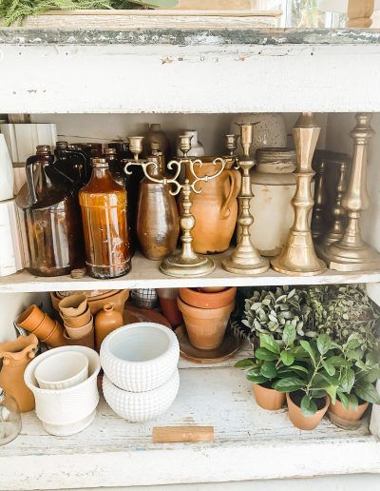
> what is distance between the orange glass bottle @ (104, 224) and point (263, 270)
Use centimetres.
Roughly 32.8 cm
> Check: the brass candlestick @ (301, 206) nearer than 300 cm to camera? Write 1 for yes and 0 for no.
1
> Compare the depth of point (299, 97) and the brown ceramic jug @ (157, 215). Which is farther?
The brown ceramic jug @ (157, 215)
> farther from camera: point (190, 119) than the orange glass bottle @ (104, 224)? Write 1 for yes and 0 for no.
1
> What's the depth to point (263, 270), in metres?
Roughly 1.313 m
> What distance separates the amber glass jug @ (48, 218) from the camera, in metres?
Roughly 1.277 m
